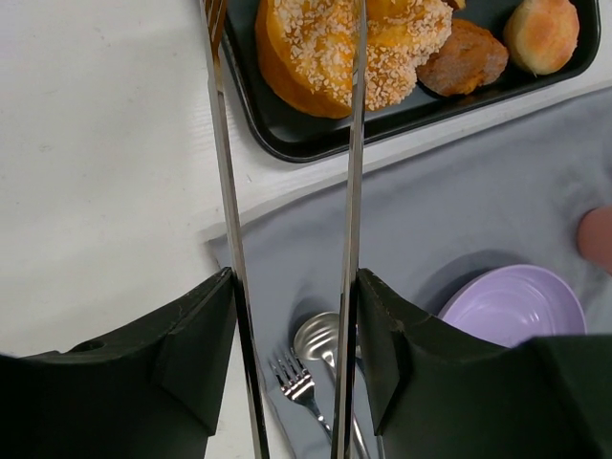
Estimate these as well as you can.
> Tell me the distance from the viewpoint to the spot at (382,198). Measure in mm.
About 311 mm
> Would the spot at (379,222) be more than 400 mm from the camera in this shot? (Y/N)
N
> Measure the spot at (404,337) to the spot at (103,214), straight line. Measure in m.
About 0.242 m
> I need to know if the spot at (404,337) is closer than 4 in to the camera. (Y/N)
Y
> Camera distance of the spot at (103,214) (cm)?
About 25.4 cm
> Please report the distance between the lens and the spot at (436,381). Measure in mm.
About 52 mm
